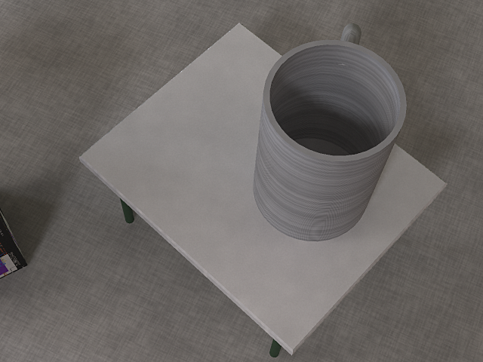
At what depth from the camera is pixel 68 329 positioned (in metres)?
0.503

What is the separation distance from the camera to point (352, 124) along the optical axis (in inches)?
17.13

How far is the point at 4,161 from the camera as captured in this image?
0.556m

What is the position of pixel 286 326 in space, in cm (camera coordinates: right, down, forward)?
(2.4, 7.9, 41.7)

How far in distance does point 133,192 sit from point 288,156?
12.2cm

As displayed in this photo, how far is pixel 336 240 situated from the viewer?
44.0cm

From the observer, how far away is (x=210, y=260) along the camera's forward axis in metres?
0.432

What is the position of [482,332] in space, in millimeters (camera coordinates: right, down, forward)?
(161, 101, 512)

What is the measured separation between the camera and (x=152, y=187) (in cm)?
45.1

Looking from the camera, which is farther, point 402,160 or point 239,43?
point 239,43

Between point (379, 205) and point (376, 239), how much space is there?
22mm

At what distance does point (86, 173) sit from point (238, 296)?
0.184m

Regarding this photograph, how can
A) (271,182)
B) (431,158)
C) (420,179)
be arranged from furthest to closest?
(431,158)
(420,179)
(271,182)

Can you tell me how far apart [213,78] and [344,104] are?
0.328ft

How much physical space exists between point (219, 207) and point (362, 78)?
11.4 centimetres

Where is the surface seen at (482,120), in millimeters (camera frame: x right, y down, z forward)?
(184, -46, 586)

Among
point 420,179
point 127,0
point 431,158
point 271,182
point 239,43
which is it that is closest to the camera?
point 271,182

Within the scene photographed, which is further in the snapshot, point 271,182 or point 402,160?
point 402,160

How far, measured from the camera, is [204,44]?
608 millimetres

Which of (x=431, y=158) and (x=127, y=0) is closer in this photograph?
(x=431, y=158)

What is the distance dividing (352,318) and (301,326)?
10.6cm

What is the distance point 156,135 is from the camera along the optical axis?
46.7cm

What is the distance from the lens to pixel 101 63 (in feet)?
1.958
